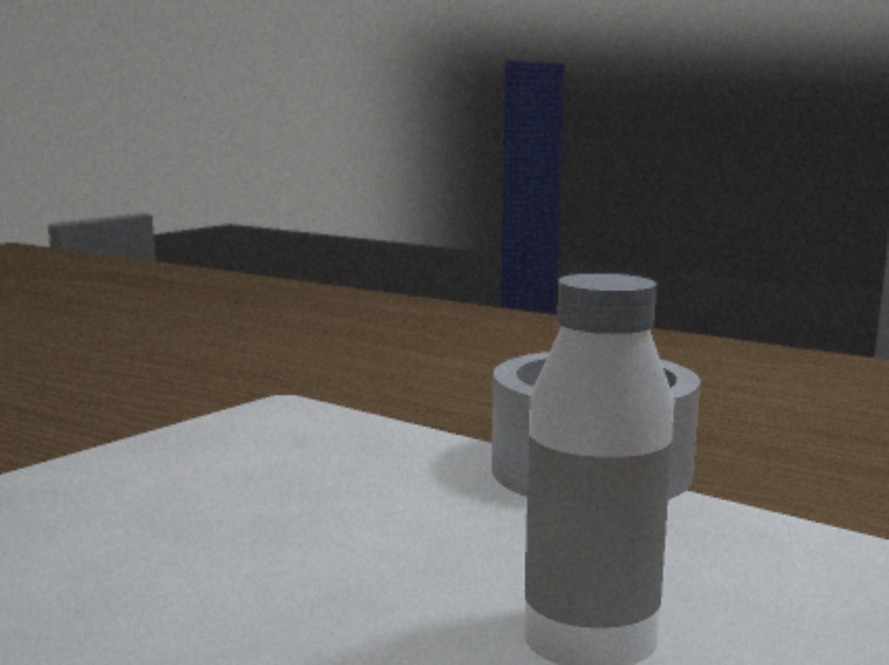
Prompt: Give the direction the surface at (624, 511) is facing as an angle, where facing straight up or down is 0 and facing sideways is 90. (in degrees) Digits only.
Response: 90

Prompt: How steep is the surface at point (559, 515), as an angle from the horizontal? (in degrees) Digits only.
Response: 90

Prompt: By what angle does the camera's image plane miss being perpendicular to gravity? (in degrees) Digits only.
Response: 77

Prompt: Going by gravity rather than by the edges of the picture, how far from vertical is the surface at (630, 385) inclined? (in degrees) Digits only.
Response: 23

